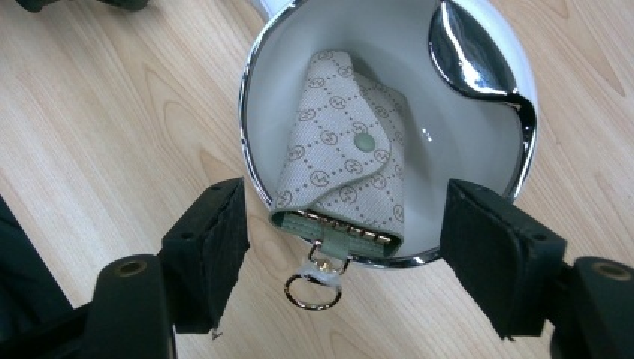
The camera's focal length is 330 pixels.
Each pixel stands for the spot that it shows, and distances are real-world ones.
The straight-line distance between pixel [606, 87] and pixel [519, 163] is 0.190 metres.
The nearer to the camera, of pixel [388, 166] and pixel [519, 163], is pixel [519, 163].
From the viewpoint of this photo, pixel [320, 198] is 0.138 metres away.
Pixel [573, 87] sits 0.241 metres from the camera.
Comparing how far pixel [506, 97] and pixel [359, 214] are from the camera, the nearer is pixel [506, 97].
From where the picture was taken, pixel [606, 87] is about 0.242 metres away.
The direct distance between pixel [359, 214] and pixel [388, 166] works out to 0.032 metres.
